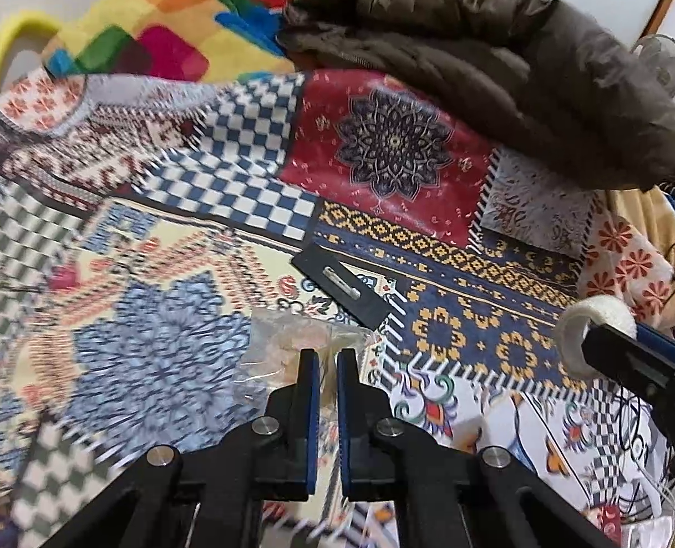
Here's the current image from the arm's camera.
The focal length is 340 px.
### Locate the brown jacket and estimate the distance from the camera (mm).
(495, 67), 266 mm

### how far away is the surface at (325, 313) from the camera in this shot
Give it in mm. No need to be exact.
~218 mm

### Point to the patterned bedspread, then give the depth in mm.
(163, 260), 215 mm

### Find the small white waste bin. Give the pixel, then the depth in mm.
small white waste bin not found

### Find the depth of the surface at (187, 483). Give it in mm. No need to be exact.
~59 mm

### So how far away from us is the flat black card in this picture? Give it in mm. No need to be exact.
~226 mm

